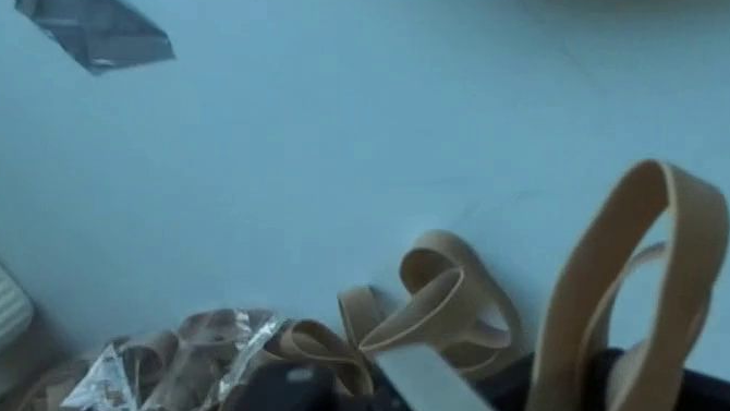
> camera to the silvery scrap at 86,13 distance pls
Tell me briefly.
12.6 in or so.
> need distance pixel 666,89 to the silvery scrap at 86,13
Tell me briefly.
Best guess: 8.6 in.
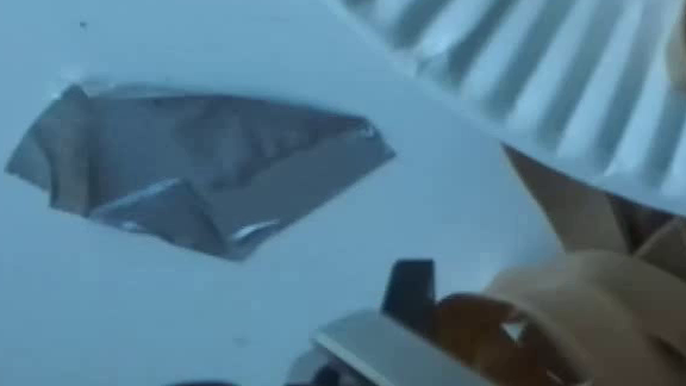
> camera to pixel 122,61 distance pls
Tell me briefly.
6.8 in or so.
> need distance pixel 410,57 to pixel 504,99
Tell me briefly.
Best guess: 0.7 in.
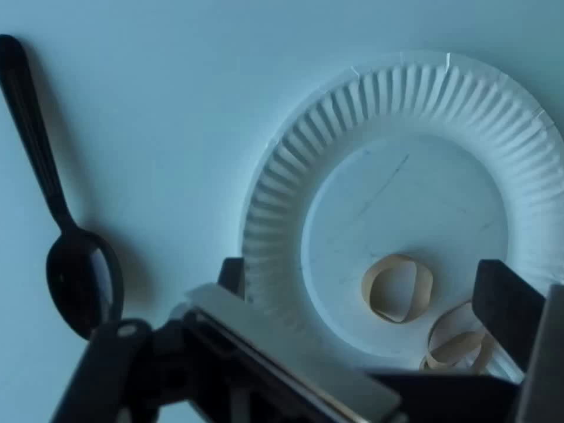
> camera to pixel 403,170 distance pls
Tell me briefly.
10.4 in or so.
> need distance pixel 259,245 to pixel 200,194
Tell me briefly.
Best guess: 1.7 in.
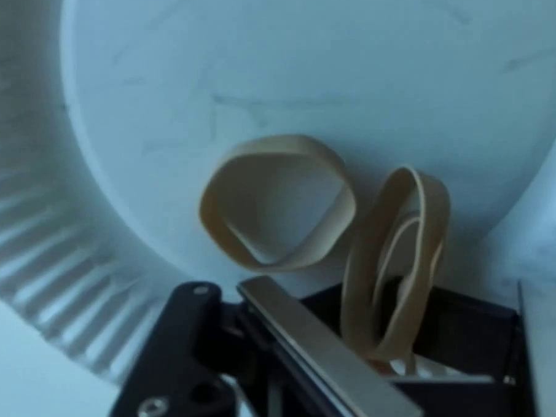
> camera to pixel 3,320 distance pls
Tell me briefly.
6.8 in or so.
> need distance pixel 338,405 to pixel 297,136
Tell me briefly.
Best guess: 3.3 in.
